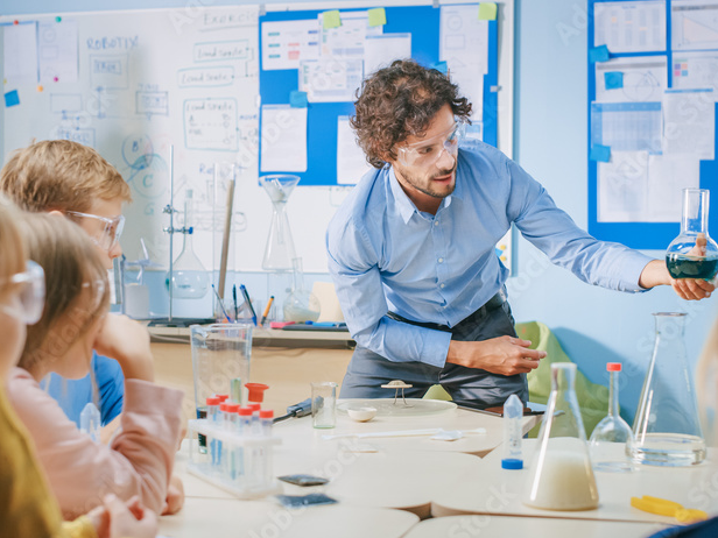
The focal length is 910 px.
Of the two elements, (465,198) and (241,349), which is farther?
(465,198)

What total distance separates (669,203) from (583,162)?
1.25 feet

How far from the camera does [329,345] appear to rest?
11.2ft

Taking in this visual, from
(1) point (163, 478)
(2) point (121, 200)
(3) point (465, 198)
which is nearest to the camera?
(1) point (163, 478)

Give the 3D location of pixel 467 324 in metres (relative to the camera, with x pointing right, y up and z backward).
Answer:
(0.31, -0.16, -2.63)

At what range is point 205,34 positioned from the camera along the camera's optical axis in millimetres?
4128

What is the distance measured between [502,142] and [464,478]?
2498 mm

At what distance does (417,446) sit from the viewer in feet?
6.03

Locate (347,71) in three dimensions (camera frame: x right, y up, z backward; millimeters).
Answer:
(-48, 856, -3971)

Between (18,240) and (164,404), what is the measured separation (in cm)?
47

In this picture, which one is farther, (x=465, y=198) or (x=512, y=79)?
(x=512, y=79)

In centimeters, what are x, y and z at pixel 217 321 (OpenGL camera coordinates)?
(-58, -22, -375)

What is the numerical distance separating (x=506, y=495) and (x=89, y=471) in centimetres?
65

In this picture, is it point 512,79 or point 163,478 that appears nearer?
point 163,478

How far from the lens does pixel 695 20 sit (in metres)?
3.67

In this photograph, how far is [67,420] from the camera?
3.95 ft

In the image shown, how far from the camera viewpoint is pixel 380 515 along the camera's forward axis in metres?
1.34

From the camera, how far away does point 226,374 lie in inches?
78.8

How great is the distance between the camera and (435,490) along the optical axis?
1.48 meters

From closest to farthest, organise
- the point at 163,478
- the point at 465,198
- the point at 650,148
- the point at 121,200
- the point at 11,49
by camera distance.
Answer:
the point at 163,478 < the point at 121,200 < the point at 465,198 < the point at 650,148 < the point at 11,49

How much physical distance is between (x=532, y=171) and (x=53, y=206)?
2.47 metres

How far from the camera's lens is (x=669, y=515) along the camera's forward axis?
1309 mm

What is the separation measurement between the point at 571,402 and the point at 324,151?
2.77m
